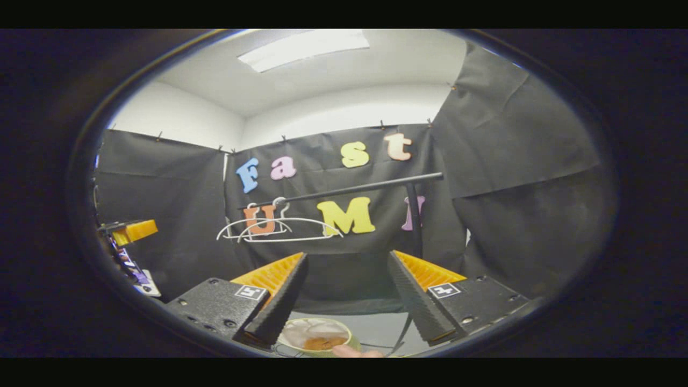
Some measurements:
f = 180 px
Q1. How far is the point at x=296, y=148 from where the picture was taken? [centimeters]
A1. 139.2 cm.

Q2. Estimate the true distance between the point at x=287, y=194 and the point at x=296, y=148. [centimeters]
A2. 45.9 cm.

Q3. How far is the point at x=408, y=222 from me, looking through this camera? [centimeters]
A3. 115.0 cm.

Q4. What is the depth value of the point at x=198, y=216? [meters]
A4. 1.063 m.

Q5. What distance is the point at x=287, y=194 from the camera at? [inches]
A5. 53.7 in.

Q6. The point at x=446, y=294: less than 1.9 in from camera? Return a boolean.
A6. False

